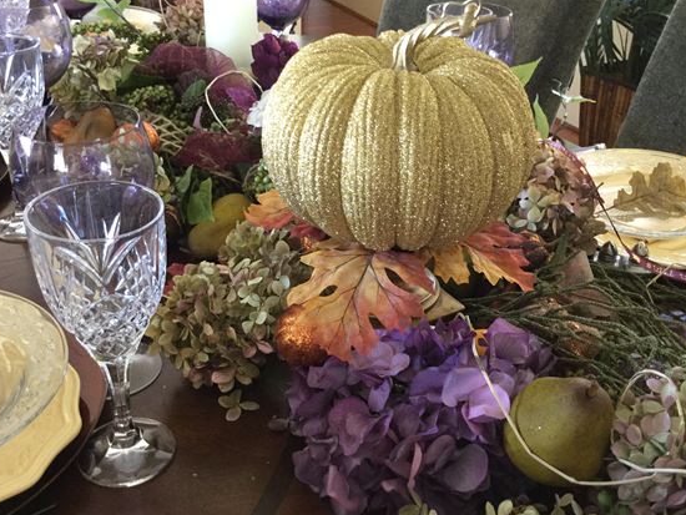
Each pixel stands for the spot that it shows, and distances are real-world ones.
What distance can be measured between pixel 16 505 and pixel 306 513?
18cm

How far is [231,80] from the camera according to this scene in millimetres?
895

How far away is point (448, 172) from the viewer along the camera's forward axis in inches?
20.0

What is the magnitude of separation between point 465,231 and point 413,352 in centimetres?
10

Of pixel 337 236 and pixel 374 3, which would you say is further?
pixel 374 3

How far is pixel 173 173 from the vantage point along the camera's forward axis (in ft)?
2.59

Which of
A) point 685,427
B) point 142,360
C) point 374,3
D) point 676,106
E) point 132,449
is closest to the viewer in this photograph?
point 685,427

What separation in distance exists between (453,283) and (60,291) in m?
0.28

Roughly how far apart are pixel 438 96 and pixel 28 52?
1.60 ft

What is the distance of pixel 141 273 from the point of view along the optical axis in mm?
512

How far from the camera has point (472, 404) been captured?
467mm

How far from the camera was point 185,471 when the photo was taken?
1.71 feet

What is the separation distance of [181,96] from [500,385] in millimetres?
589

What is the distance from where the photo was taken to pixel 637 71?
221 centimetres

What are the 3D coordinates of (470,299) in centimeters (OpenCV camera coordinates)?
(10, 3, 60)

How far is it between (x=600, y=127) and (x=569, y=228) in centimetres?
178

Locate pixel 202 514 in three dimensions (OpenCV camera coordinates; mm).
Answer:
(-87, 160, 489)

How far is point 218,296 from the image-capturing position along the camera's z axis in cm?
57

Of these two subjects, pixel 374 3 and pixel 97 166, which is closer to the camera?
pixel 97 166

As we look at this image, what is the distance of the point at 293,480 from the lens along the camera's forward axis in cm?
52

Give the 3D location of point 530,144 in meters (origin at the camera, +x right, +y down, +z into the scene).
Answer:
(0.13, -0.08, 0.55)

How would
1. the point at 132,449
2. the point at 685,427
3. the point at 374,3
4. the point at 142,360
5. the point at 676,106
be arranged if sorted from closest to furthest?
the point at 685,427
the point at 132,449
the point at 142,360
the point at 676,106
the point at 374,3

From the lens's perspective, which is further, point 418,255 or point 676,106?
point 676,106
